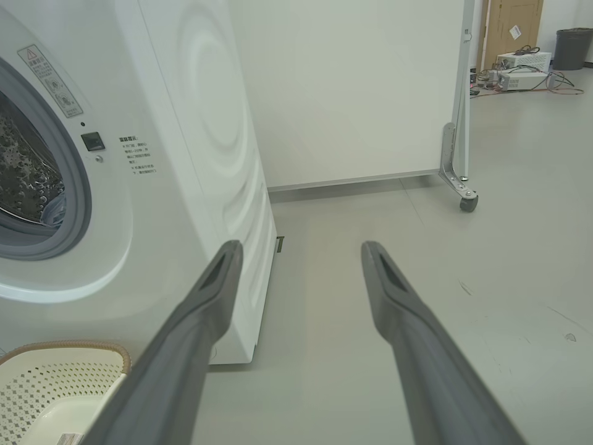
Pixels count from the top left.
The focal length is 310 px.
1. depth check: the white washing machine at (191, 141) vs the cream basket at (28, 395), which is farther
cream basket
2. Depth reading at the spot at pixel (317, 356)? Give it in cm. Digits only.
61.3
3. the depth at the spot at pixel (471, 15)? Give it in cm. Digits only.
78.3
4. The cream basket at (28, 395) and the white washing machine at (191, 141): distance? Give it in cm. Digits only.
61.1
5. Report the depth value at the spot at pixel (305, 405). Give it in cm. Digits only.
52.6
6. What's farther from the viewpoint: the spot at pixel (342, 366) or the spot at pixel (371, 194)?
spot at pixel (371, 194)
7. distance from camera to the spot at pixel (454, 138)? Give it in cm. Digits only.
104.9
